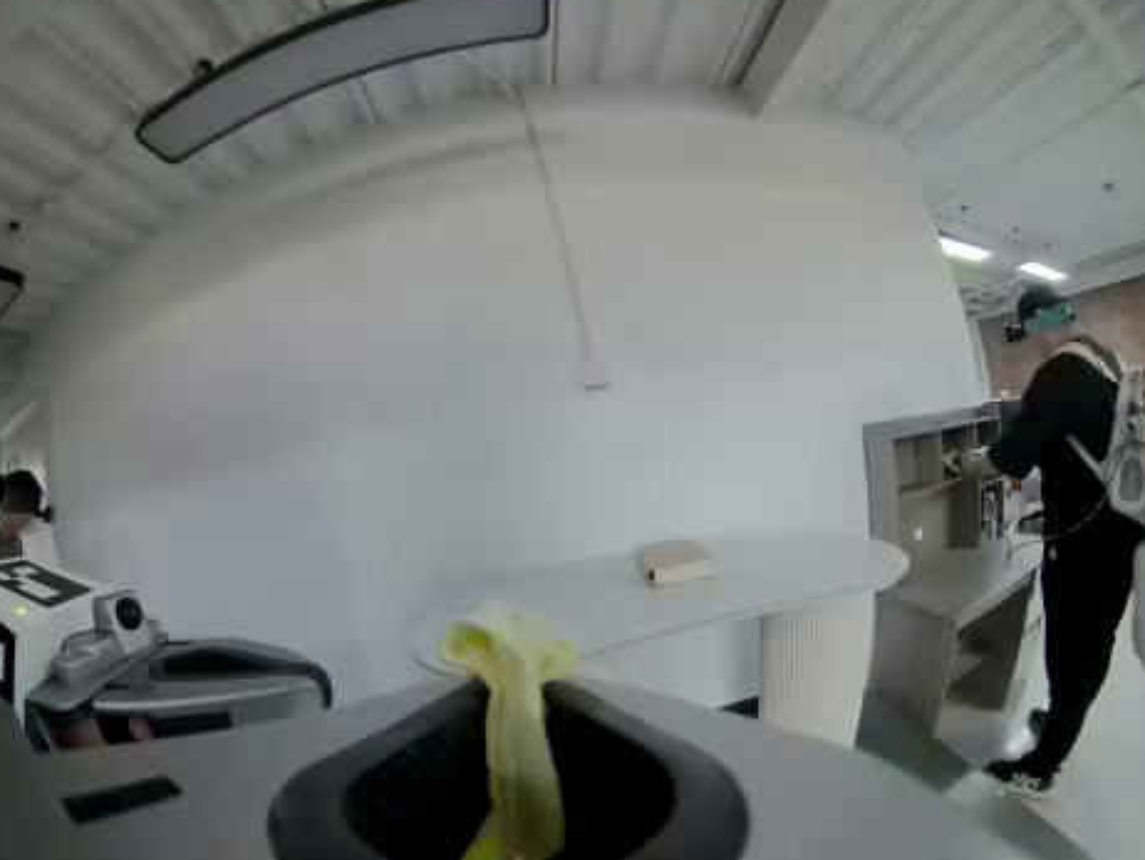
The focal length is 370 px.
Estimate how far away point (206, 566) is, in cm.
123.4
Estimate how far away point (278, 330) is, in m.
1.17
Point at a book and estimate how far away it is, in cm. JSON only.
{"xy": [677, 561], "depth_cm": 86.3}
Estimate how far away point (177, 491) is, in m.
1.22
